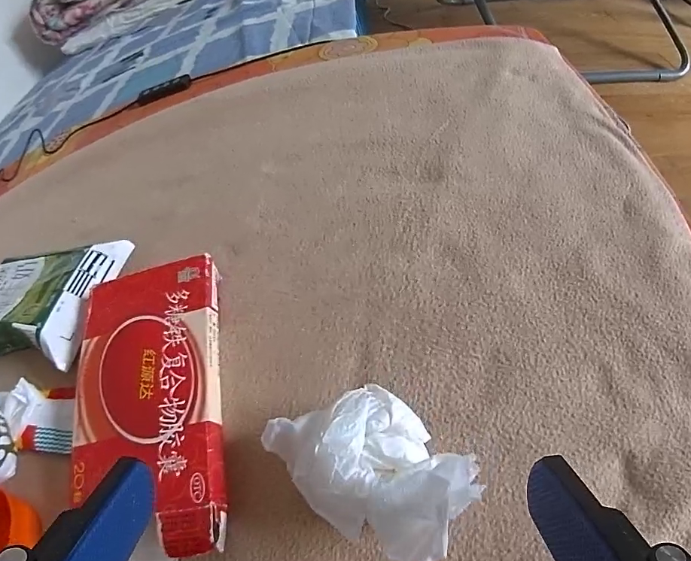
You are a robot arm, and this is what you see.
Prompt: Quick one: depth of point (315, 207)?
Response: 25.5cm

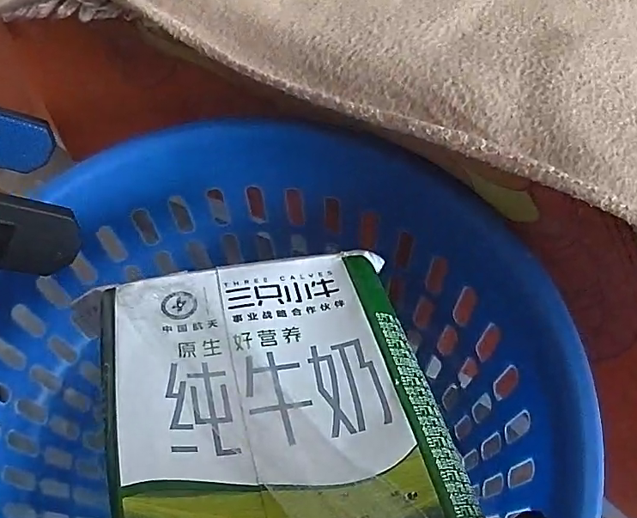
Prompt: Quick one: depth of point (95, 90)?
Response: 26.2cm

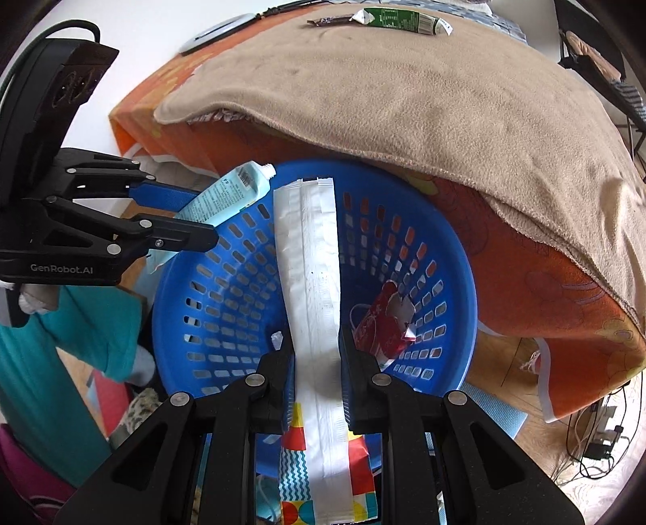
Prompt: Quick one: depth of point (201, 380)?
Response: 17.7cm

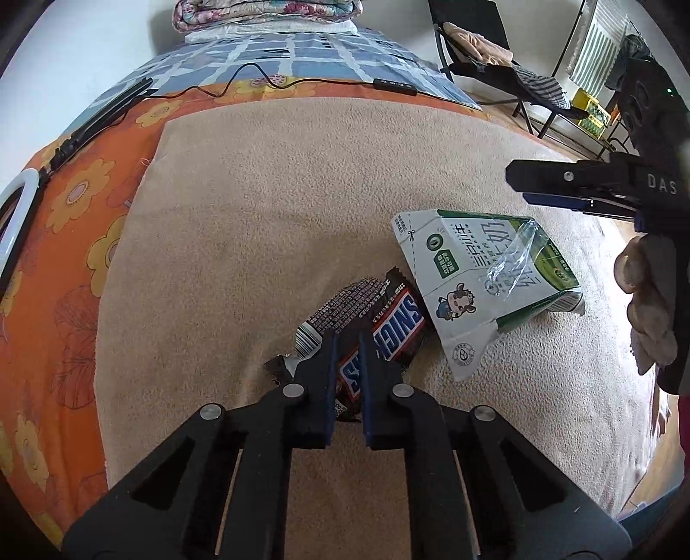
Prompt: Quick one: depth of point (485, 322)?
Response: 10.1cm

